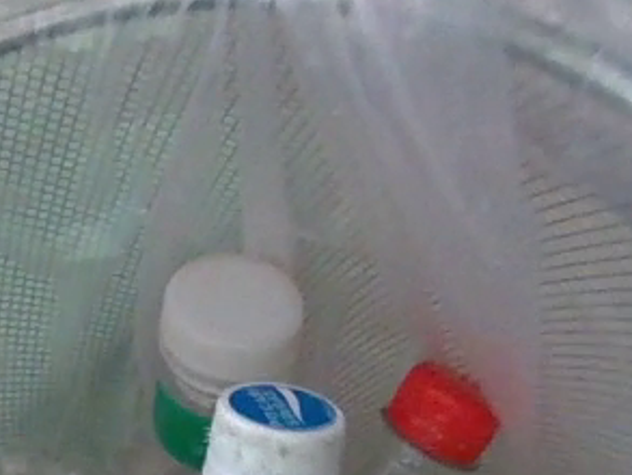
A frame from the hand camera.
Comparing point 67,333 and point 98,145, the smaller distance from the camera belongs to point 98,145.
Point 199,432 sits 0.244 m from the camera.
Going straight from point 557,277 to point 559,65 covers 0.053 m.
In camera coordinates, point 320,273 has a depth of 0.240 m.
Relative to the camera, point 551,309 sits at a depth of 0.192 m.
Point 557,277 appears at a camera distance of 0.184 m.
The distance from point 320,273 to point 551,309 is 0.068 m.
